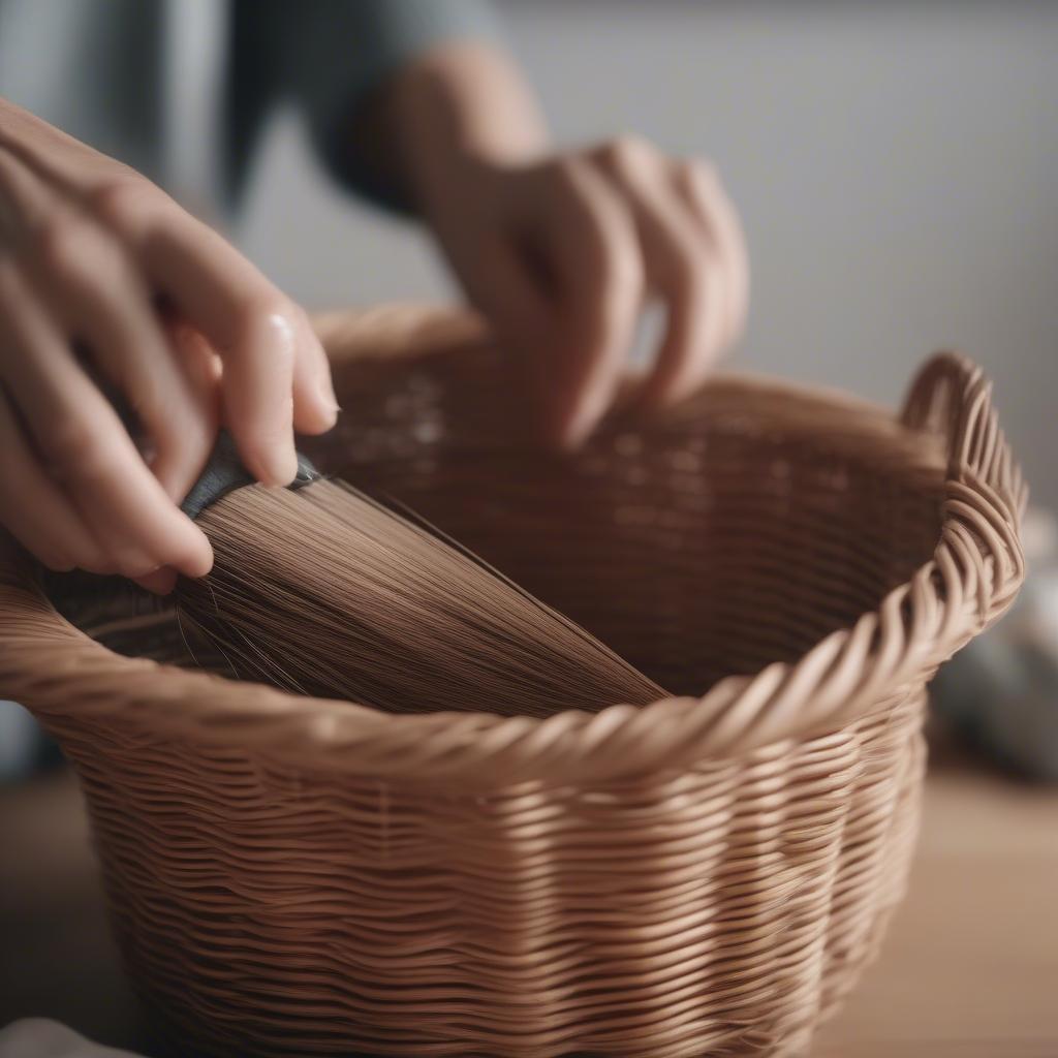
Estimate the camera's range to the cleaning brush. Tell me briefly.
53.9 centimeters or so.
Please tell me the depth of the basket handle at (966, 427) as seen from the camera. Tell me briefly.
About 57.2 centimeters from the camera.
Camera distance of point (685, 566)? Tell me briefly.
It's 71.2 centimeters away.
What depth would a depth sensor at the camera report for point (690, 199)? Tell me briefly.
Point (690, 199) sits about 63.9 centimeters away.
How much distance separates the camera from point (742, 549)? Tell me briefly.
The camera is 70.1 centimeters from point (742, 549).
Tell me how far into the scene point (848, 418) sits, measured from the camera. Tell me briefly.
65.4 centimeters or so.
How far is it from the basket handle at (966, 427) over to point (742, 549)? Tell me briefly.
It's about 14.5 centimeters.
Tell me the distance between point (848, 418) and the cleaning brush at (379, 609). Tell me briefly.
About 20.3 centimeters.
